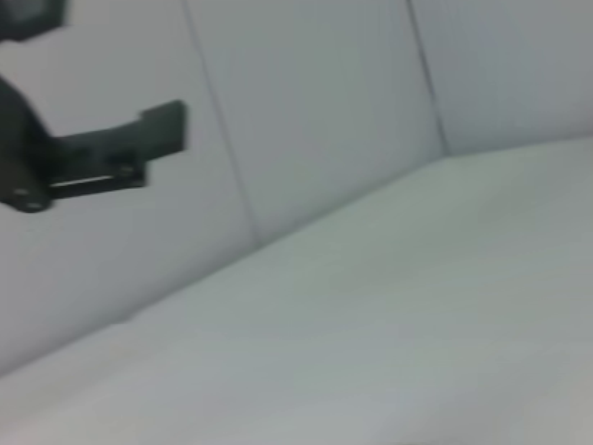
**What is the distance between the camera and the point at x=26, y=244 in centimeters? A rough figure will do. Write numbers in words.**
ninety-one centimetres

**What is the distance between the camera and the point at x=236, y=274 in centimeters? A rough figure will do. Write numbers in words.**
one hundred centimetres

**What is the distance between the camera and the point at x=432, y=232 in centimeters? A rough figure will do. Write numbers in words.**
ninety-one centimetres

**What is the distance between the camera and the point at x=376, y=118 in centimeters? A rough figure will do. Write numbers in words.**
one hundred twenty-four centimetres

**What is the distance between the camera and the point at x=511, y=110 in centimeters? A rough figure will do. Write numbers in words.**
one hundred twenty centimetres

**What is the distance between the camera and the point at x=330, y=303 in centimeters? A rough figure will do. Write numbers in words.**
seventy-eight centimetres

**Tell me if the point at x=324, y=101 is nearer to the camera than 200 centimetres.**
yes

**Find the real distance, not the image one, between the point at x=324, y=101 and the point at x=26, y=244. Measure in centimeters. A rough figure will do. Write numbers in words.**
forty-six centimetres

